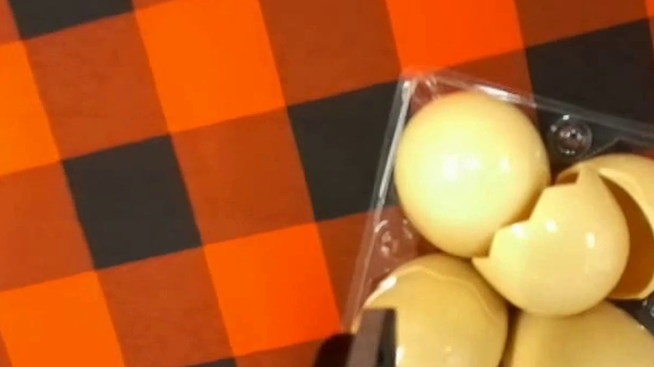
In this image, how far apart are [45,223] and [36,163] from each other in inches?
0.83

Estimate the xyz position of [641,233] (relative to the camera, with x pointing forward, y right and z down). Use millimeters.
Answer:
(212, 88, 14)

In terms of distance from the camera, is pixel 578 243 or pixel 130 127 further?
pixel 130 127

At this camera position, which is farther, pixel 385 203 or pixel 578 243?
pixel 385 203

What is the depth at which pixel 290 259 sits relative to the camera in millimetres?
279

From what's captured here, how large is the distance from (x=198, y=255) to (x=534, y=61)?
13.3 centimetres

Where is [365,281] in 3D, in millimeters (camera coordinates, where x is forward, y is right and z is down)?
(273, 13, 34)

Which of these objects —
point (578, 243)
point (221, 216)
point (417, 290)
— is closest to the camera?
point (578, 243)

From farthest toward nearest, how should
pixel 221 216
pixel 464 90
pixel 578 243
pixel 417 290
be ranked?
pixel 221 216
pixel 464 90
pixel 417 290
pixel 578 243

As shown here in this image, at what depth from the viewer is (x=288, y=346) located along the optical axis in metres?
0.284

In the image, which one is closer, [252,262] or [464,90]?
[464,90]

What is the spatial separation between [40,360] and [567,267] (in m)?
0.199

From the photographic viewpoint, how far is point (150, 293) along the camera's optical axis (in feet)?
0.957

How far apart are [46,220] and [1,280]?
0.095 feet

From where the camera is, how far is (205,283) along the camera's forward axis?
287mm

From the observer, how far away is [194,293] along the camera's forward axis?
0.288 metres

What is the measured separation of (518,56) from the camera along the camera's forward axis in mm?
253

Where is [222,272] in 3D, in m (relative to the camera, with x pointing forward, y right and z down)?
(0.285, -0.036, 0.032)

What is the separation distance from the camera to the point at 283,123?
0.895ft

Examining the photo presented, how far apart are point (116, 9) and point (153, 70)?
0.022 meters

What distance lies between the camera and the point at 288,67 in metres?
0.270

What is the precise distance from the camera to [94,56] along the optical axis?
0.284m

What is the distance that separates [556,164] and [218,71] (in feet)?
0.380
